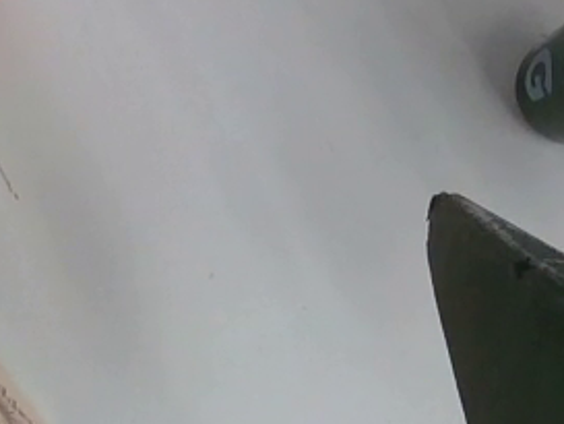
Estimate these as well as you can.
<question>How far is the point at (412, 44) from where the picture was taken? Use centimetres. Tell me briefly.</question>
<answer>The depth is 49.2 centimetres.</answer>
<question>What distance is the point at (453, 412) from the camera at? Use centimetres. Tell me briefly.</question>
<answer>47.8 centimetres from the camera.</answer>
<question>How far is the point at (143, 73) from where the picture was taken? Use centimetres. Tell me briefly.</question>
<answer>Close to 45.1 centimetres.</answer>
<question>Along the viewing direction, how far away is the point at (286, 106)? Use centimetres. Tell me briefly.</question>
<answer>Somewhere near 46.9 centimetres.</answer>
<question>does the point at (44, 278) exceed 70 centimetres in distance from the camera</question>
<answer>no</answer>
<question>Give me the range from the camera to the point at (226, 15). Use centimetres. Tell me briefly.</question>
<answer>Looks like 46.6 centimetres.</answer>
